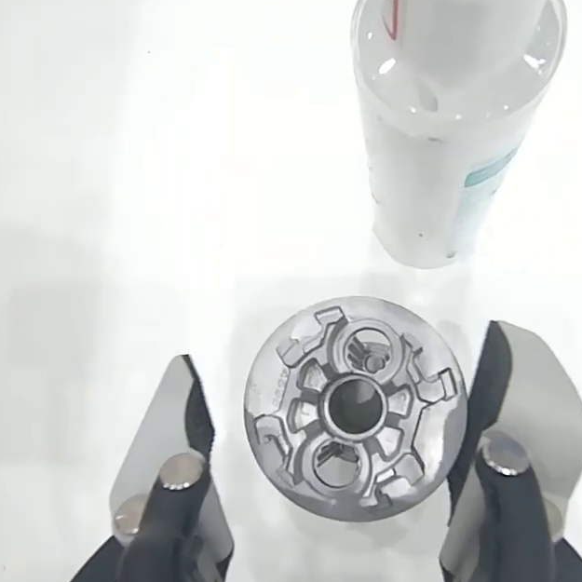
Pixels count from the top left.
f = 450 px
Estimate the round grey cast-metal disc's real width, not how big it looks in the image. Report lengths in mm. Digits only.
56
